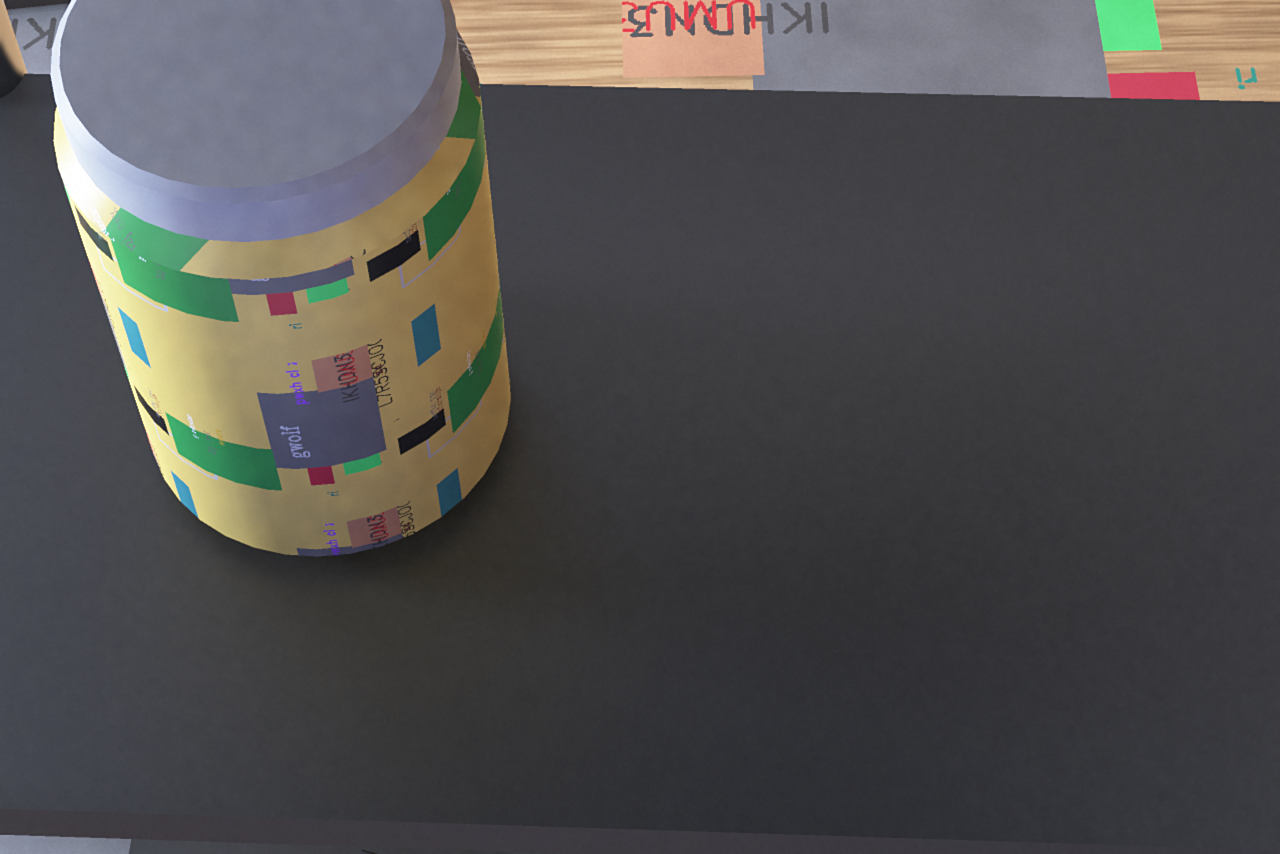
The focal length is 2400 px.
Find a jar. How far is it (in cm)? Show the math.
Location: (292, 255)
Edges: (99, 288), (495, 248)
Apparent size = √((495 − 99)² + (288 − 248)²) = 398 px
Physical size ≈ 7.9 cm
Distance from the camera = focal length × physical size ÷ apparent size = 2400 × 7.9 ÷ 398 = 47.6 cm
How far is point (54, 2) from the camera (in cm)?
101.4
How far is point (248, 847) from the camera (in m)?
0.788
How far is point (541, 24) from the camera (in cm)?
100.8
